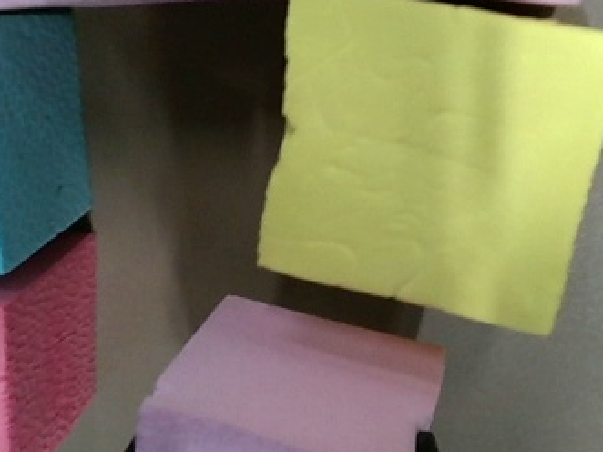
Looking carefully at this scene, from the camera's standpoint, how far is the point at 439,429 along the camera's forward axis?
0.698 ft

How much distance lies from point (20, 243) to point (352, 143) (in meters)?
0.089

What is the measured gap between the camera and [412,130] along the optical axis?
5.24 inches

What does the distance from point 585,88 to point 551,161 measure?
0.047 ft

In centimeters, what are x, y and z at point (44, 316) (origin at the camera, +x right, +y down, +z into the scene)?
(-6.9, 2.4, 19.2)

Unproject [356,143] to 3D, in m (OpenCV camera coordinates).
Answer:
(0.011, -0.016, 0.137)

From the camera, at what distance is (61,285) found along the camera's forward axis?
0.200 m

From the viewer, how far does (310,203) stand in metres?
0.143

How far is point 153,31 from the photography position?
200 millimetres

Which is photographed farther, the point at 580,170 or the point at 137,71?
the point at 137,71

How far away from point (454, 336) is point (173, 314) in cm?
8.7

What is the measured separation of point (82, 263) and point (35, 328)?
0.032 metres

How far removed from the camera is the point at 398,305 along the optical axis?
204 millimetres

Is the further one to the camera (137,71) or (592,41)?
(137,71)

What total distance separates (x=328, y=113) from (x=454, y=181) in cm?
2.7

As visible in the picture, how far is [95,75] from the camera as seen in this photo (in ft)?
0.682

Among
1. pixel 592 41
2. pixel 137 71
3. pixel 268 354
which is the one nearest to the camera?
pixel 592 41

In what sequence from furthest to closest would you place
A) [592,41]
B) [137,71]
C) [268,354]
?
[137,71]
[268,354]
[592,41]

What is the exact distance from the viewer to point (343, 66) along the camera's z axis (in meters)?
0.133

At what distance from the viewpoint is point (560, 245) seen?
0.132 metres

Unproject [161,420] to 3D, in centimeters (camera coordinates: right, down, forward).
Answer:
(-2.6, 3.6, 13.2)

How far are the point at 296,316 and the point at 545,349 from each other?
74 millimetres
